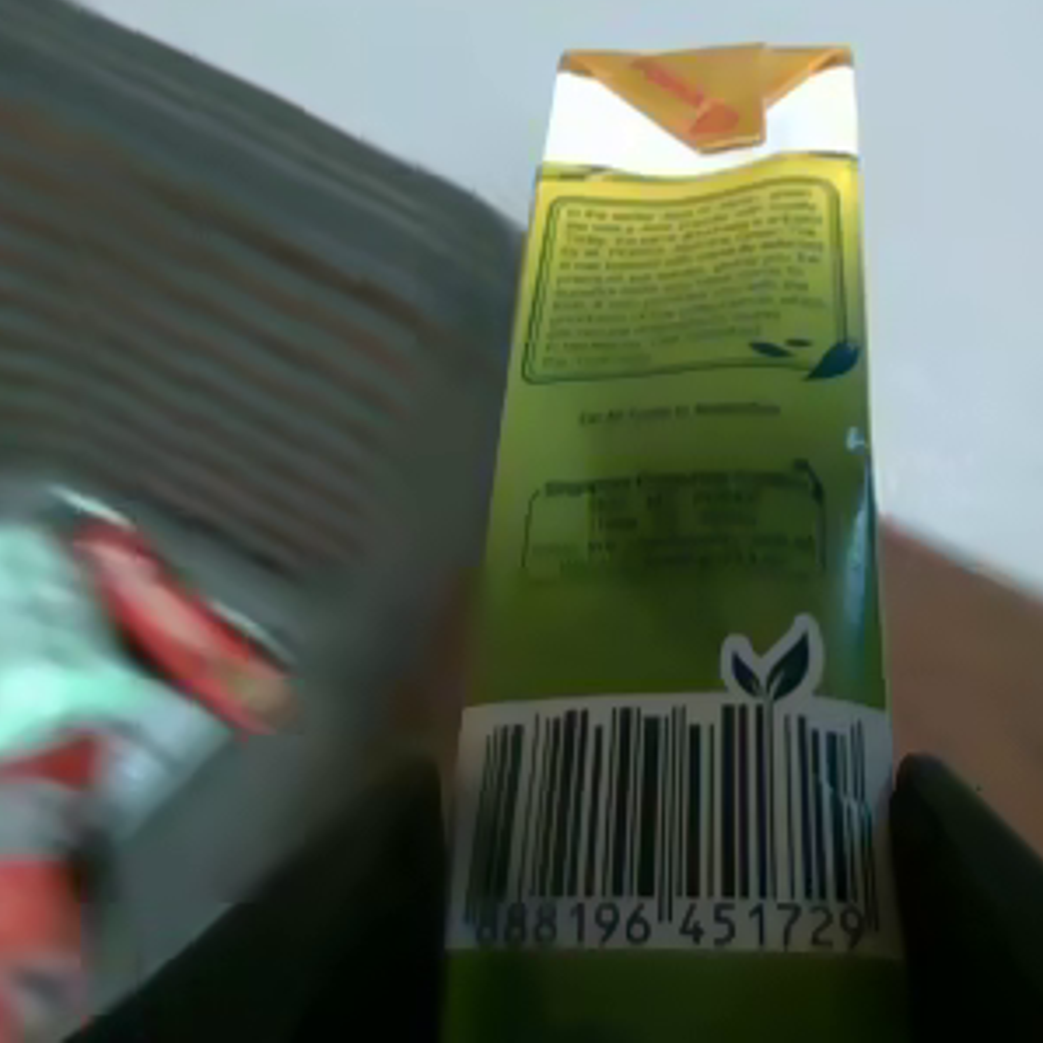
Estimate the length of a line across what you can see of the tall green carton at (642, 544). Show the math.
Physical span ≈ 3.0 cm
Opposite edges: (488, 544), (873, 544)
Span in pixels = 873 - 488 = 385 px
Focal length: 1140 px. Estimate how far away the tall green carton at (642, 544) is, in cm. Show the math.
Distance = focal length × physical span / span in pixels = 1140 × 3.0 / 385 = 8.9 cm
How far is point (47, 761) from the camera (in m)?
0.430
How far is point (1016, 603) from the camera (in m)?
0.676
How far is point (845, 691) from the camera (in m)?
0.081
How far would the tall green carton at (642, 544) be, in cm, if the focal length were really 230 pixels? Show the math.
Distance = focal length × physical span / span in pixels = 230 × 3.0 / 385 = 1.8 cm
